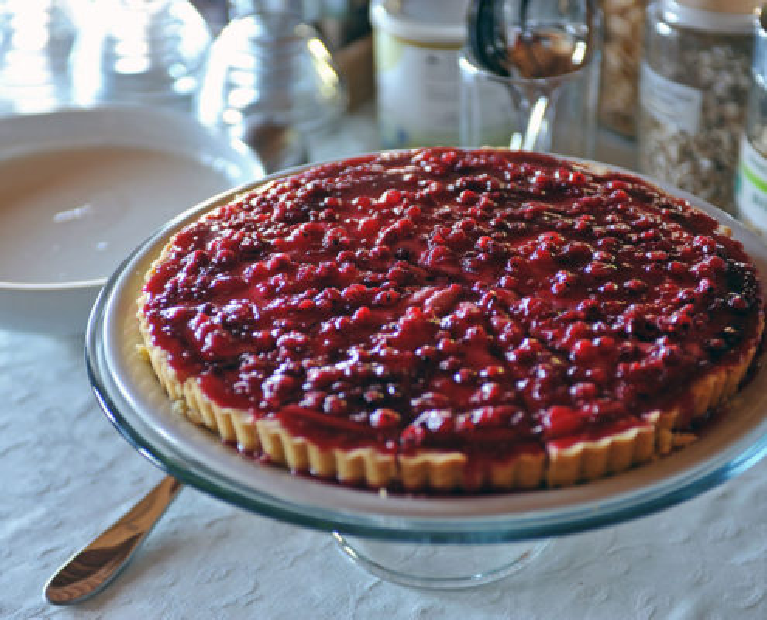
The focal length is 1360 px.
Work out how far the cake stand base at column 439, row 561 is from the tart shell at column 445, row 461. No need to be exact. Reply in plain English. They're about 0.14 metres apart.
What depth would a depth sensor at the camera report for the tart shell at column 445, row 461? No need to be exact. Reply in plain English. Estimated at 0.55 metres.
